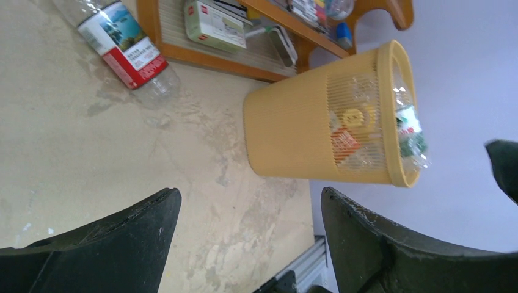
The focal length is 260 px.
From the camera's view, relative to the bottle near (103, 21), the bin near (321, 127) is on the right.
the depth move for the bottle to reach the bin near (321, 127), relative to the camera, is farther
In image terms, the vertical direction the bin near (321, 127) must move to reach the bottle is up.
